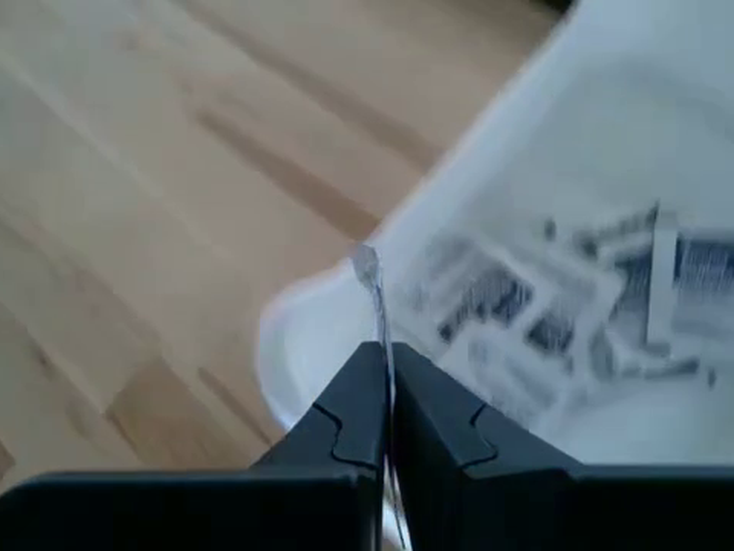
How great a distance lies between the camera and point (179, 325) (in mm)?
226

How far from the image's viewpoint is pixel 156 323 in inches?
8.97

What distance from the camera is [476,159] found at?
0.22 meters

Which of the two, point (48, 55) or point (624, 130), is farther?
point (48, 55)

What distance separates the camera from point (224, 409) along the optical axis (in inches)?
8.42

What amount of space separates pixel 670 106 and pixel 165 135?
0.752 feet

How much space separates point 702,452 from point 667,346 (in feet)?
0.12

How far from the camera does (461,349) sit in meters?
0.20

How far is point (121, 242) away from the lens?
0.788 ft

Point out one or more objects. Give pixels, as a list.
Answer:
- thin clear packet (373,291)

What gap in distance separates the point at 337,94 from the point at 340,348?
0.12 meters

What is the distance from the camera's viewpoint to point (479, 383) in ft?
0.63

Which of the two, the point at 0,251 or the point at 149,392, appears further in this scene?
the point at 0,251

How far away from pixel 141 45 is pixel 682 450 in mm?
313

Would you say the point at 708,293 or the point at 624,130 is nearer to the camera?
the point at 708,293

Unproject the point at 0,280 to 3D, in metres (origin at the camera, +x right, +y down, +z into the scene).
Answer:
(-0.190, 0.003, 0.247)

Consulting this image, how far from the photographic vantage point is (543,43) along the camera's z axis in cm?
23.0

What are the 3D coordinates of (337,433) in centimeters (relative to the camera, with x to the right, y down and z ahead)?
(-0.4, 2.1, 6.6)
